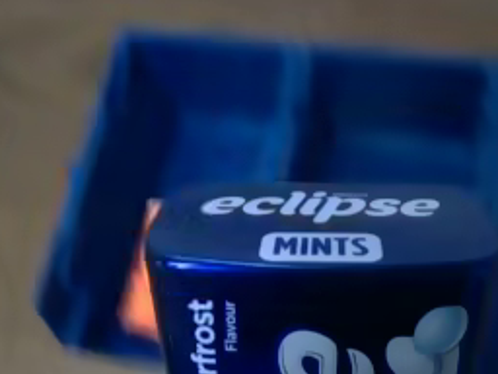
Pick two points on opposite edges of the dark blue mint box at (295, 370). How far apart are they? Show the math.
Actual span ≈ 3.2 cm
Edges: (168, 370), (473, 370)
Span in pixels = 473 - 168 = 305 px
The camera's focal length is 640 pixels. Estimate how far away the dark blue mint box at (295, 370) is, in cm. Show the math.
Depth = focal length · actual span / span in pixels = 640 · 3.2 / 305 = 6.7 cm
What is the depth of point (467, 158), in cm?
36.7
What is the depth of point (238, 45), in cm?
32.4
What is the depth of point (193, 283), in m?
0.062
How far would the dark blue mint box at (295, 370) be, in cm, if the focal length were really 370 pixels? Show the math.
Depth = focal length · actual span / span in pixels = 370 · 3.2 / 305 = 3.9 cm
